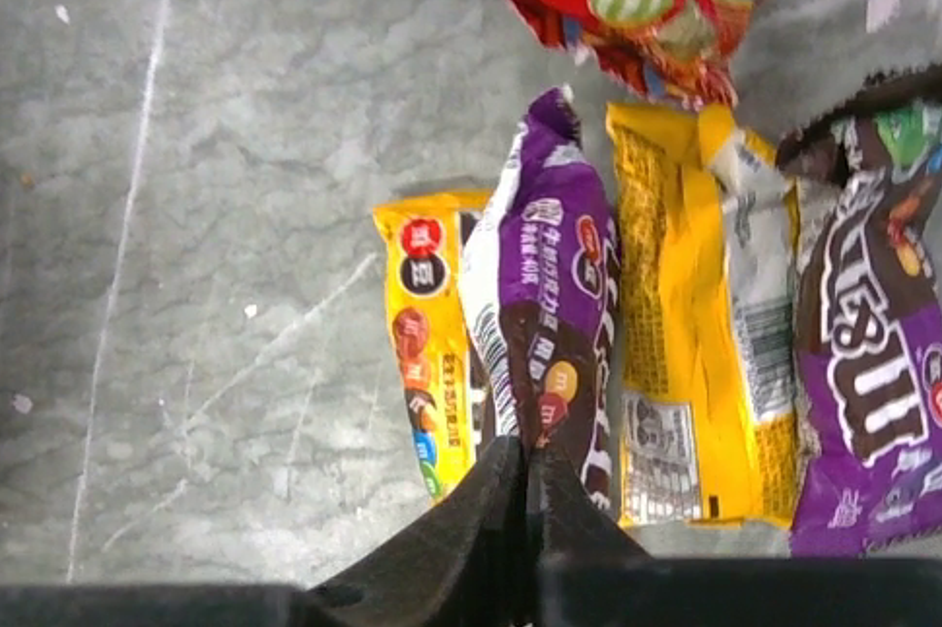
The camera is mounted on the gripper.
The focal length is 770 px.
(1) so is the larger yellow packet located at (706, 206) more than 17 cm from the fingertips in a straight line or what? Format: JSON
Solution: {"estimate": false}
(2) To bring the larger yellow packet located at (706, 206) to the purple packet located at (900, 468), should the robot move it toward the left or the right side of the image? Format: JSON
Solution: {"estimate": "right"}
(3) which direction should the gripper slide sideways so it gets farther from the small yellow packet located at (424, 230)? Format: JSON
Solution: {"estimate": "right"}
